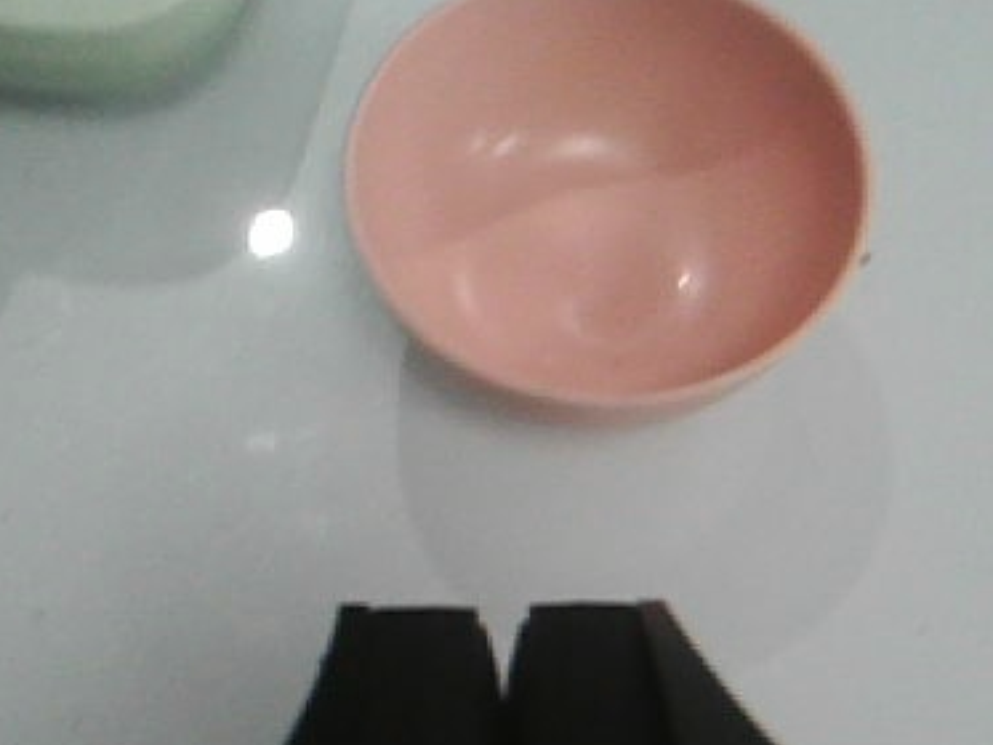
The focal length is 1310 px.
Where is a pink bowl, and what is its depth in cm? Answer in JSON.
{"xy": [608, 160], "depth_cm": 37.6}
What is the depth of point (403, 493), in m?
0.356
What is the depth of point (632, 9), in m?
0.363
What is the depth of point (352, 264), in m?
0.390
